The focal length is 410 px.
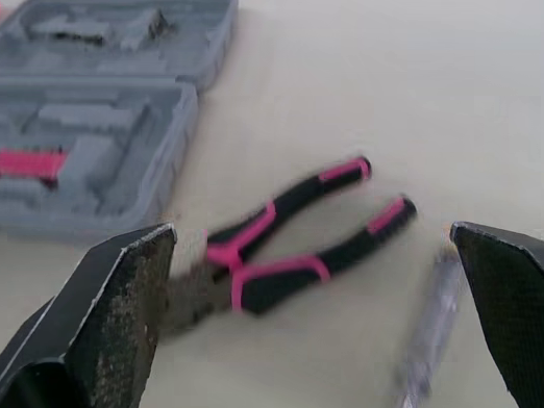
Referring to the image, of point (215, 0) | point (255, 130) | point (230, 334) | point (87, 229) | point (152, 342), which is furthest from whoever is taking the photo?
point (215, 0)

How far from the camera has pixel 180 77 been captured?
0.913ft

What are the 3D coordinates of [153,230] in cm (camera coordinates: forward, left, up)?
(9.0, 2.6, -0.6)

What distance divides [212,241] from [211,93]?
130mm

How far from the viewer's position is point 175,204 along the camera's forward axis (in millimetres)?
223

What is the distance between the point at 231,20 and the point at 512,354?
1.003 ft

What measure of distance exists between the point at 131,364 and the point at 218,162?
17.6 centimetres

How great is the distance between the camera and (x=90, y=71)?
28.4 centimetres

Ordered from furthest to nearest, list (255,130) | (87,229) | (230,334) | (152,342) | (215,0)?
(215,0) → (255,130) → (87,229) → (230,334) → (152,342)

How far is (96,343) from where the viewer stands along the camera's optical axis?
2.36 inches

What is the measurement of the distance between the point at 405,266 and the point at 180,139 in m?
0.143

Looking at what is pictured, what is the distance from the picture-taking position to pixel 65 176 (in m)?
0.226

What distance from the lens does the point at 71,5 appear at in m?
0.359

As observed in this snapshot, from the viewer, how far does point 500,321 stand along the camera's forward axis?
0.261ft

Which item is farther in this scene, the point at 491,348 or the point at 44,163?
the point at 44,163

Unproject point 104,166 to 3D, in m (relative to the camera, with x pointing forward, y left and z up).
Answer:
(0.235, 0.096, 0.022)

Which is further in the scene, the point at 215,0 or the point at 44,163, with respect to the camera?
the point at 215,0

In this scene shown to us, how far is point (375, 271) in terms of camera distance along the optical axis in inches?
7.27

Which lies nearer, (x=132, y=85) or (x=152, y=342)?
(x=152, y=342)

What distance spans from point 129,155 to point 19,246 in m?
0.076

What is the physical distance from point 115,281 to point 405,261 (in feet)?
0.486

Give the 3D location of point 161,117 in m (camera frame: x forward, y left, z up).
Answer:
(0.263, 0.071, 0.055)

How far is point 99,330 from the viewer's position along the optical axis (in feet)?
0.200
